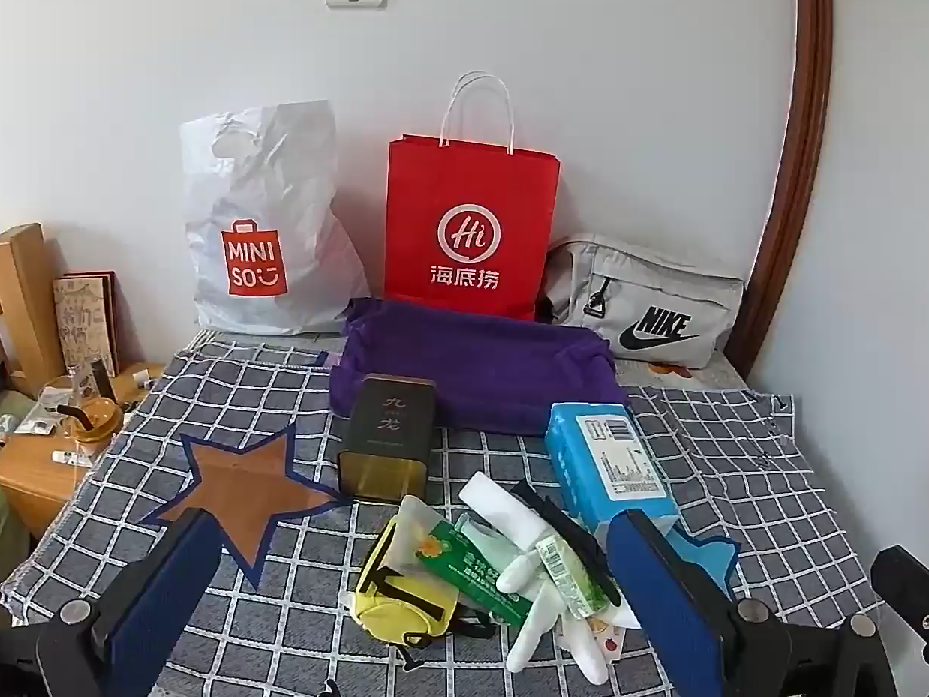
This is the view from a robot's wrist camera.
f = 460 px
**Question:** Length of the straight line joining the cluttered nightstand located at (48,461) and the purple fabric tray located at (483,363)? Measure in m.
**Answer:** 0.744 m

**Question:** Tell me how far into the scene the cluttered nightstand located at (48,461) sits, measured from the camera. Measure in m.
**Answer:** 0.603 m

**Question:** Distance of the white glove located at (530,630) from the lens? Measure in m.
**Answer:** 0.297 m

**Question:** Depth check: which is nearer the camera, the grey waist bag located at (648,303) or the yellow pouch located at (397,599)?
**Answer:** The yellow pouch

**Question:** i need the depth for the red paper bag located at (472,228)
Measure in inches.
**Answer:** 23.8 in

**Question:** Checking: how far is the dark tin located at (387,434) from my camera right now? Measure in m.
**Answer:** 0.410 m

